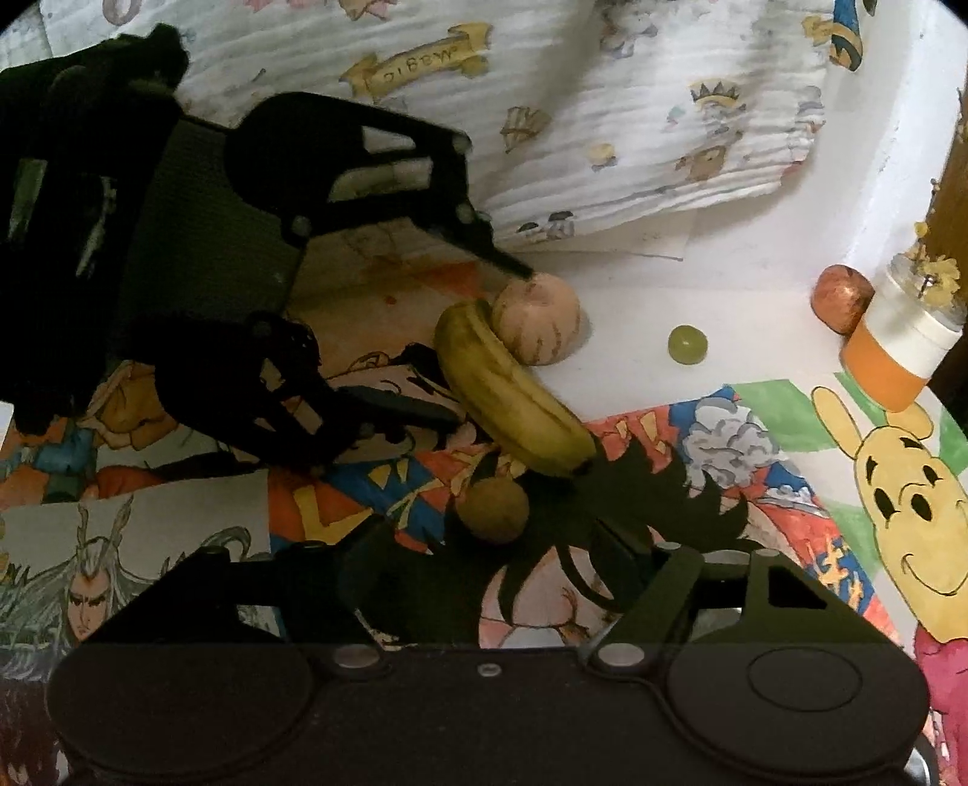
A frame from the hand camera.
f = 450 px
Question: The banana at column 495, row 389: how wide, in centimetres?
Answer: 3.4 cm

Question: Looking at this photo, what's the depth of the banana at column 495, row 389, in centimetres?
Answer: 20.3 cm

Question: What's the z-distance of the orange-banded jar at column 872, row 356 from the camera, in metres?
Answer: 0.250 m

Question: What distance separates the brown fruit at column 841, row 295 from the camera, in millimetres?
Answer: 293 mm

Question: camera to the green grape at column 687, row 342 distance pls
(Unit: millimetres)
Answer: 261 mm

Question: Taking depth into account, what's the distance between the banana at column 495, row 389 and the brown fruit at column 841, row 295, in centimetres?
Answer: 32.9 cm

